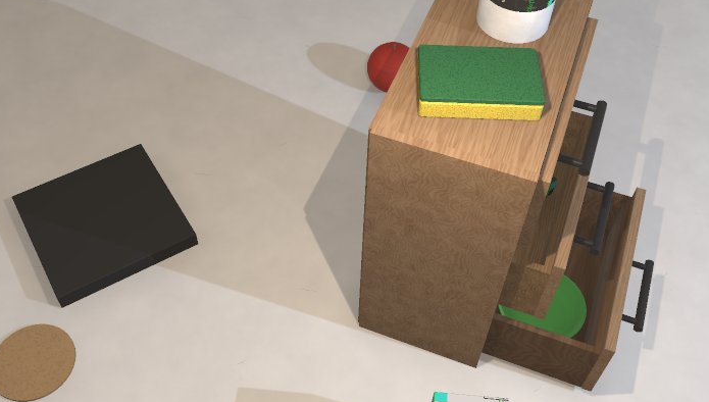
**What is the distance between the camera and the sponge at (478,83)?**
720 mm

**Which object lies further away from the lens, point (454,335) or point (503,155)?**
point (454,335)

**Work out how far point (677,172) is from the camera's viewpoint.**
1179 mm

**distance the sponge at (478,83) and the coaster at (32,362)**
648 mm

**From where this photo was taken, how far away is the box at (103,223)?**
1064 mm

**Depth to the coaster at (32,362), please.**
959 mm

